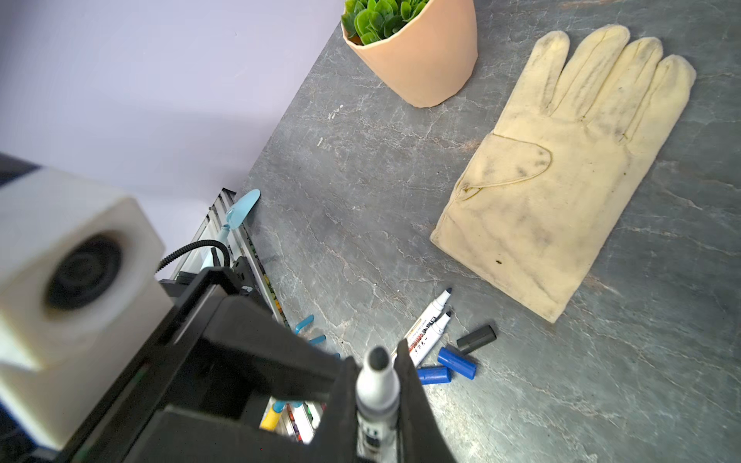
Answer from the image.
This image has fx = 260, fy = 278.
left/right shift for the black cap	Right: 9 centimeters.
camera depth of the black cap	24 centimeters.
